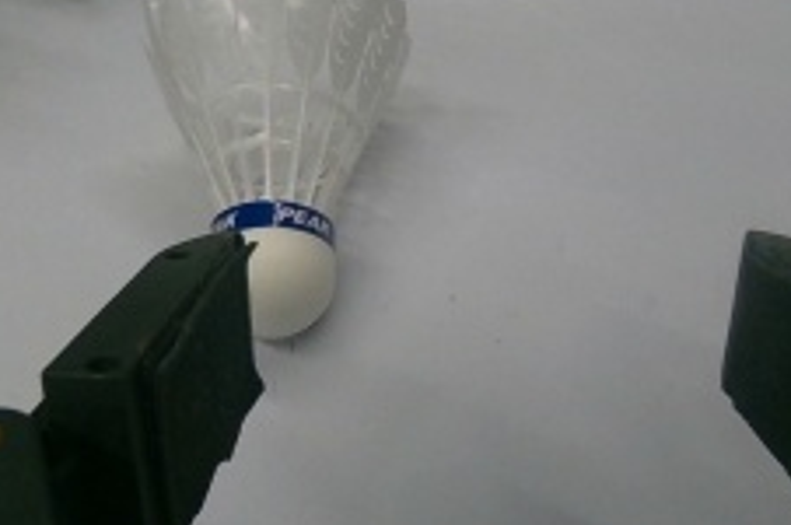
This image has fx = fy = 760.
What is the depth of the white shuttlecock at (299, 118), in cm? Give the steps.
Physical size ~ 4.8 cm
Endpoints: (199, 157), (395, 83)
Size in pixels = sqrt((395 - 199)**2 + (157 - 83)**2) = 210 px
Distance from the camera = focal length * physical size / size in pixels = 760 * 4.8 / 210 = 17.4 cm
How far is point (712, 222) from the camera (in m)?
0.17
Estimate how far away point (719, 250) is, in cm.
16.2
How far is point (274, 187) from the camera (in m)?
0.15
